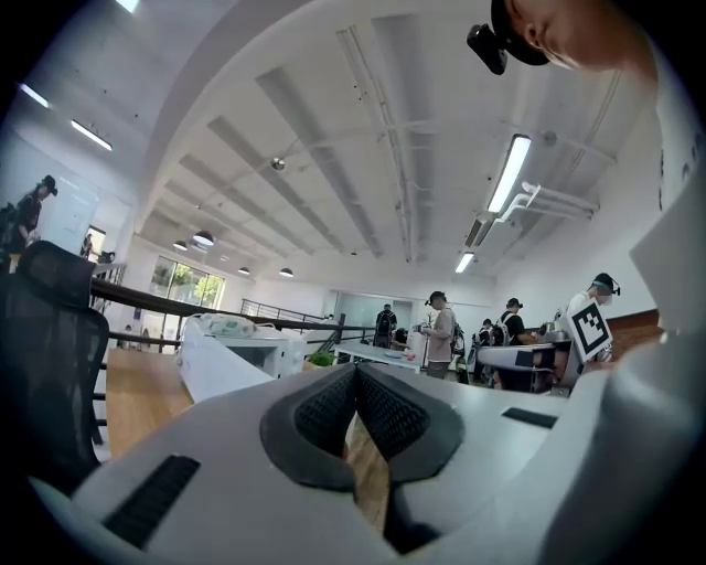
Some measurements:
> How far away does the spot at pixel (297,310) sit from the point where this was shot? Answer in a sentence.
The spot at pixel (297,310) lies at roughly 19 feet from the camera.
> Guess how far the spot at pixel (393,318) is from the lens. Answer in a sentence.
The distance between the camera and the spot at pixel (393,318) comes out to 12 feet.
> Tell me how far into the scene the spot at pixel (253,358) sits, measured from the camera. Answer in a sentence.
The camera is separated from the spot at pixel (253,358) by 2 feet.
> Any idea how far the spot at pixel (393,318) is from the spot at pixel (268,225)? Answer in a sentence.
Going straight from the spot at pixel (393,318) to the spot at pixel (268,225) covers 15 feet.
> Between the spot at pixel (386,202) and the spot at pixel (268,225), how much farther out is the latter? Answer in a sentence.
Behind the spot at pixel (386,202), at a greater camera distance, sits the spot at pixel (268,225), by 4 feet.
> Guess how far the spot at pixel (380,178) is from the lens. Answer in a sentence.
The z-distance from the camera to the spot at pixel (380,178) is 9 feet.
